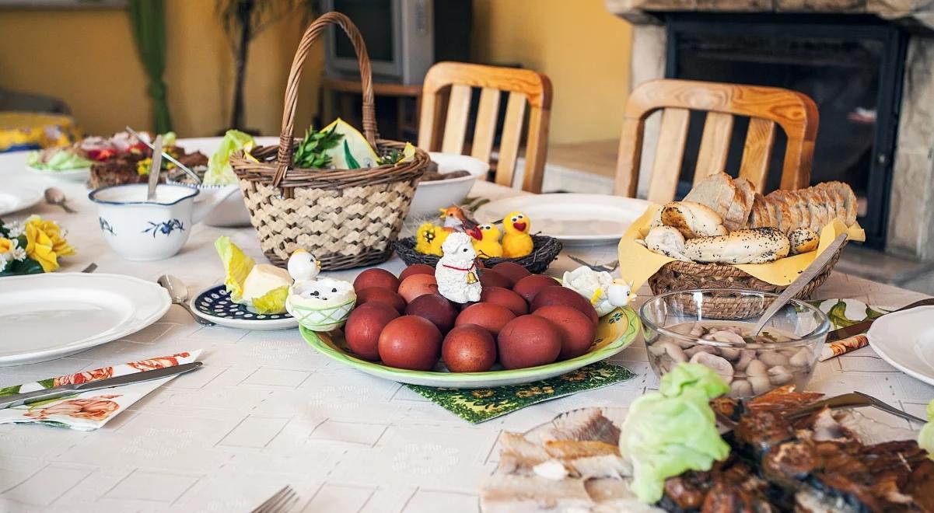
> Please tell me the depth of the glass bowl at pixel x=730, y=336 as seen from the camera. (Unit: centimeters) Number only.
106.6
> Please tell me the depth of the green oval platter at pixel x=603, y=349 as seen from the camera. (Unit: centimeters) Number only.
109.7
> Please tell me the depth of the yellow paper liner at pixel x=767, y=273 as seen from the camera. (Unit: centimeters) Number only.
121.2
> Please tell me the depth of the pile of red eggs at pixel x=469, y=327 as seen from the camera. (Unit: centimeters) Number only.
107.4
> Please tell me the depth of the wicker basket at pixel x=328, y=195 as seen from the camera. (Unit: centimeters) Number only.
139.9
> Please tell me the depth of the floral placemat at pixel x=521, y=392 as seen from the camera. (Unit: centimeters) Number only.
108.1
